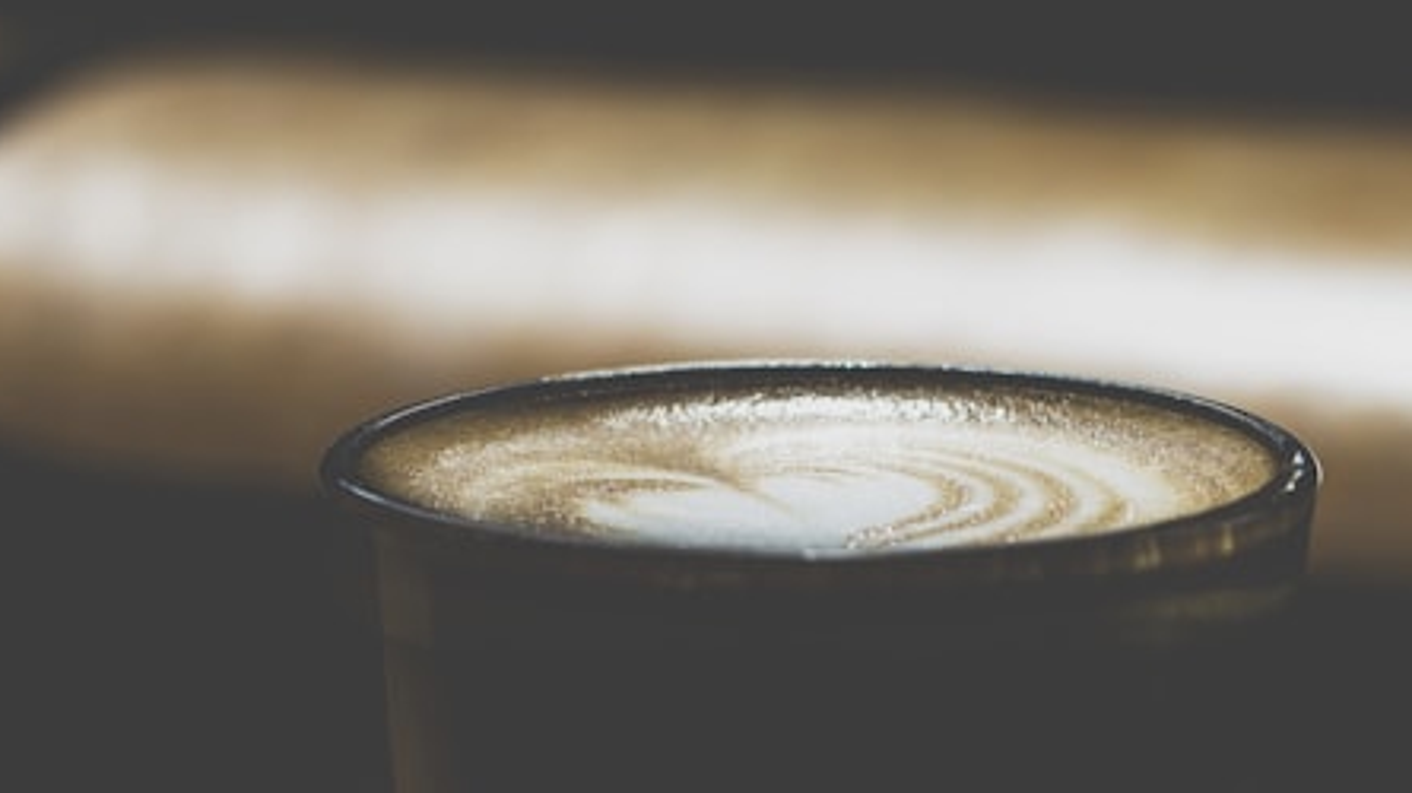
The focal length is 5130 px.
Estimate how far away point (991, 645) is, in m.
0.39
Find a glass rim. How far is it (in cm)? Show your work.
Pixel: (836, 569)
Opposite edges: (322, 474), (1312, 493)
Size in the image = sqrt((1312 - 322)^2 + (493 - 474)^2) = 990 px
Real size ≈ 7.6 cm
Depth = focal length * real size / size in the image = 5130 * 7.6 / 990 = 39.4 cm
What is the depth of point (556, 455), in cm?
44.0
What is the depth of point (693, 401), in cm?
44.9
